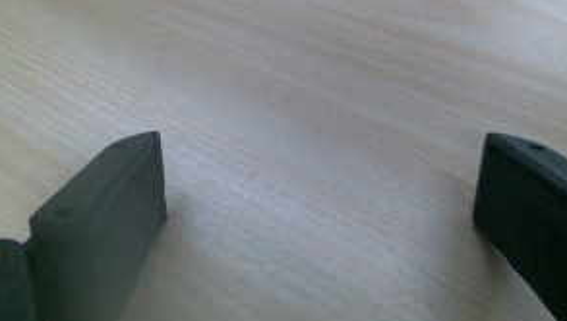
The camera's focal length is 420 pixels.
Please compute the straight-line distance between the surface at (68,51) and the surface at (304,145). 8.1 centimeters or so.
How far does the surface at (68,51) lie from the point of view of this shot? 13.0 centimeters.
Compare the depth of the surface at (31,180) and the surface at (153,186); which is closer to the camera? The surface at (153,186), it seems.
